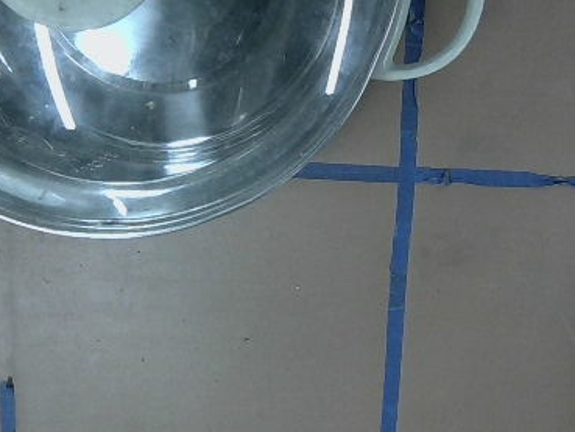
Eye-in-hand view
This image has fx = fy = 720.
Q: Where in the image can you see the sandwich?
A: not in this picture
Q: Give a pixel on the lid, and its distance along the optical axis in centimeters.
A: (141, 47), 37.8 centimeters
